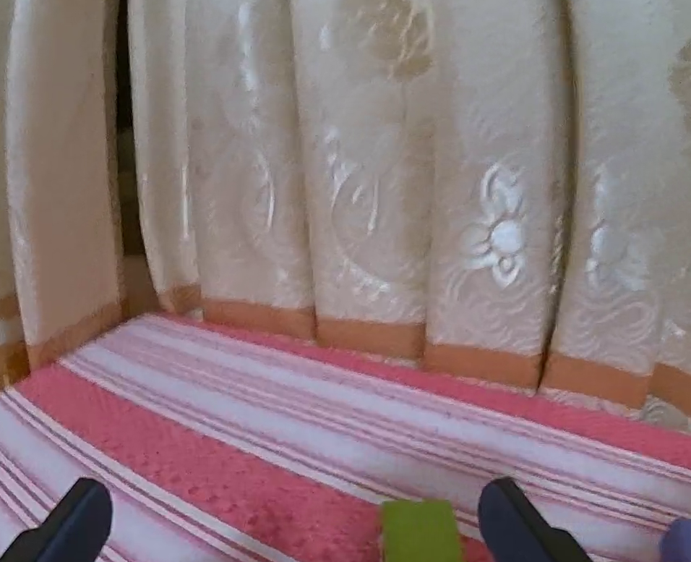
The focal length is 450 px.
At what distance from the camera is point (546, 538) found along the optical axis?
7.2 centimetres

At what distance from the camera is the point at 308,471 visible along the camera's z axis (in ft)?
0.765

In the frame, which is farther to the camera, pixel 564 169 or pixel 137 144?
pixel 137 144

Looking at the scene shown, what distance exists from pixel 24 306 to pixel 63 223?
0.270ft

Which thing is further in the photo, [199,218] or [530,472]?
[199,218]

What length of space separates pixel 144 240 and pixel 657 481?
51.6 centimetres

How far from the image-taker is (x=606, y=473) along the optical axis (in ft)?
0.756

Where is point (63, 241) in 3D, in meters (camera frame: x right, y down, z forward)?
(-0.250, -0.046, 0.341)

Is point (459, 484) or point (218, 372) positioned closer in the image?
point (459, 484)

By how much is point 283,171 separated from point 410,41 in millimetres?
144

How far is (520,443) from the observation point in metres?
0.263

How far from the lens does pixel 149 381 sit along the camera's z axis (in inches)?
12.48

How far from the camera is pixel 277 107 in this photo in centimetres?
32.5

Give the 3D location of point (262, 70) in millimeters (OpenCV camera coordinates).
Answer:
(-60, -168, 317)

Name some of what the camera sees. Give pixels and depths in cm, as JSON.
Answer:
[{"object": "green toy brick", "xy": [421, 556], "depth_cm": 14.5}]

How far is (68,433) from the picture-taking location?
0.801 feet

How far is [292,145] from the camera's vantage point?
335 millimetres

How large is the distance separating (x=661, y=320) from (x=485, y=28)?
0.745ft
